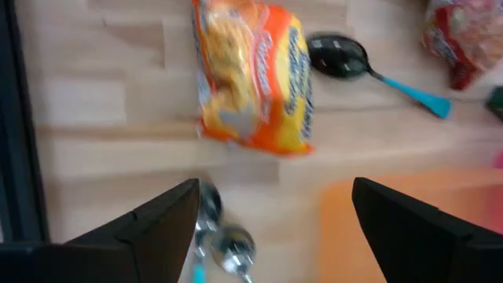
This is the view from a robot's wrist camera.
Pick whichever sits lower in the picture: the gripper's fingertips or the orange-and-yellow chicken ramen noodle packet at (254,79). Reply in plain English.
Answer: The gripper's fingertips are lower in the picture.
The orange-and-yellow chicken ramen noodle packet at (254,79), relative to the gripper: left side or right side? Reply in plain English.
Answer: Horizontally, the orange-and-yellow chicken ramen noodle packet at (254,79) is offset from the gripper to the left.
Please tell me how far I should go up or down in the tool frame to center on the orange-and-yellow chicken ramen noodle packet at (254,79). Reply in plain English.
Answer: The TCP, moving up or down in the gripper's frame to center on the orange-and-yellow chicken ramen noodle packet at (254,79), needs to go 3.6 cm up.
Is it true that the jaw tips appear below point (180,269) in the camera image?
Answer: No.
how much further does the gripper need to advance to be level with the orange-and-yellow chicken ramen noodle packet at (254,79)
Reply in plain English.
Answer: The orange-and-yellow chicken ramen noodle packet at (254,79) lies ahead of the gripper tips, along the gripper axis, by 8.9 cm.
